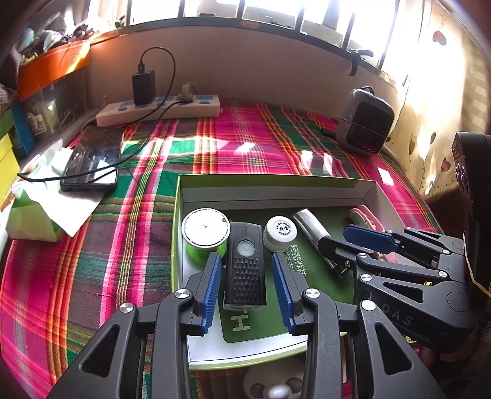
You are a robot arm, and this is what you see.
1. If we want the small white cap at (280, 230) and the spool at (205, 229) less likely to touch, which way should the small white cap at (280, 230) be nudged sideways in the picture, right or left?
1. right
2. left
1.
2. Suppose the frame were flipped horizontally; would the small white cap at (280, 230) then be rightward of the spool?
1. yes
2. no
2.
